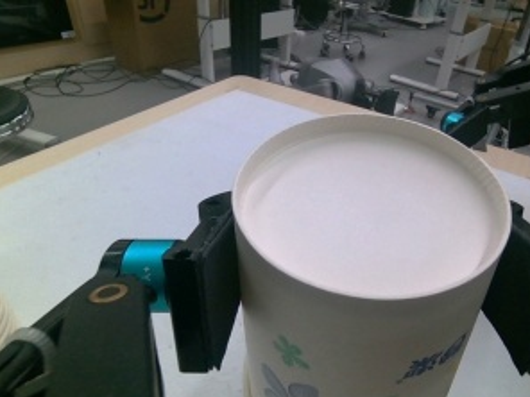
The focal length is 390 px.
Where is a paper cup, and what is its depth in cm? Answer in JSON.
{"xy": [371, 206], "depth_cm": 8.9}
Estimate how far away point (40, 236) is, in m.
0.318
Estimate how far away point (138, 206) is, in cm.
36.4
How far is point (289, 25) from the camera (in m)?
2.516
